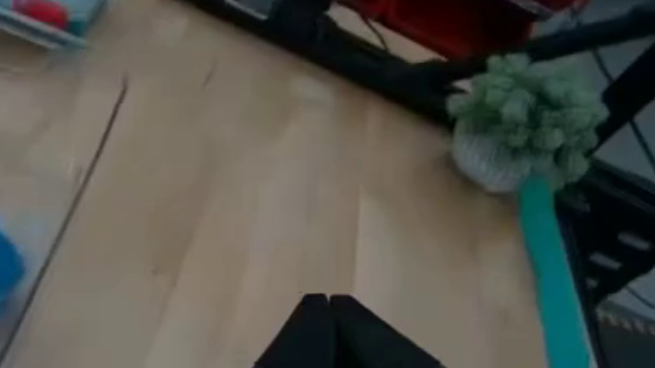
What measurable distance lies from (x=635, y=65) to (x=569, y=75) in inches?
4.47

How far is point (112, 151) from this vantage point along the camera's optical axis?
41.6 cm

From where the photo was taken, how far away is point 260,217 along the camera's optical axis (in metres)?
0.443

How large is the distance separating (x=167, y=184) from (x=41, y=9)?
0.175m

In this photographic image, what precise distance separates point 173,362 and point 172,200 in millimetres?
131

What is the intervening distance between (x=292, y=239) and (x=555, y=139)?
26.5 cm

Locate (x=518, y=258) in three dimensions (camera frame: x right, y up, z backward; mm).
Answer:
(191, -76, -569)

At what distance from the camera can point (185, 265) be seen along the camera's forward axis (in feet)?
1.237

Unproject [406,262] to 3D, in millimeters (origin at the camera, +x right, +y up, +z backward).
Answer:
(68, -69, -488)

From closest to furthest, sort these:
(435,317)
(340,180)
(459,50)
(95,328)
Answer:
(95,328)
(435,317)
(340,180)
(459,50)

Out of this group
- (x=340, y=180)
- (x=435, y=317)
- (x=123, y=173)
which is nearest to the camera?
(x=123, y=173)

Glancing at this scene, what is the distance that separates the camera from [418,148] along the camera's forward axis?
627mm

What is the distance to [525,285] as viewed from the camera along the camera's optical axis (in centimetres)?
54.3

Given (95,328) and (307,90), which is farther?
(307,90)

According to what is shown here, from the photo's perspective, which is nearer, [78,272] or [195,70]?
[78,272]

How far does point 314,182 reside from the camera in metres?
0.505

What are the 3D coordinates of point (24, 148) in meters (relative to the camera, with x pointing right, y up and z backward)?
(-0.218, 0.026, -0.379)

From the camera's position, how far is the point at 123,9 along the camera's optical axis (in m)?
0.548

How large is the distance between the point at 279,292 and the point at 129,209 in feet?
0.409

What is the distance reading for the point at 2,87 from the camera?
40.7 centimetres

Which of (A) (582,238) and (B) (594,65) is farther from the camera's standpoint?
(A) (582,238)

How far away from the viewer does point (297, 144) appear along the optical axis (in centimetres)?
52.8

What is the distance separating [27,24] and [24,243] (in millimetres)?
206
